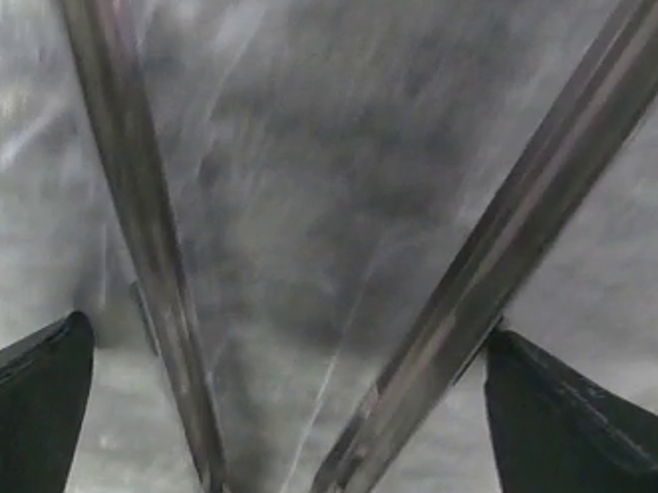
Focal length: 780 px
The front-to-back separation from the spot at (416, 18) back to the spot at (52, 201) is 2cm.
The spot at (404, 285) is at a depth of 14cm.
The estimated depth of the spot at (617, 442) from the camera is 9cm.
